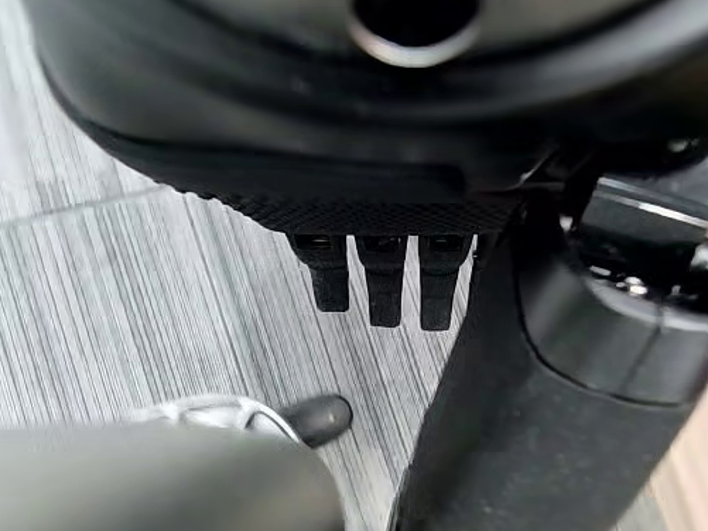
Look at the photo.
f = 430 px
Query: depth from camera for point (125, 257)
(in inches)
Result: 23.0 inches.
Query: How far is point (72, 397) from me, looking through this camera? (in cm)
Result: 55.3 centimeters.
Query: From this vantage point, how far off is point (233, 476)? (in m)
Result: 0.095 meters.
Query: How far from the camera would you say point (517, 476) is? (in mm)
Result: 61 millimeters.
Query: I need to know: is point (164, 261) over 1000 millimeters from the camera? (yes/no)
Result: No.
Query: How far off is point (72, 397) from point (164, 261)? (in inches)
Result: 7.7 inches.
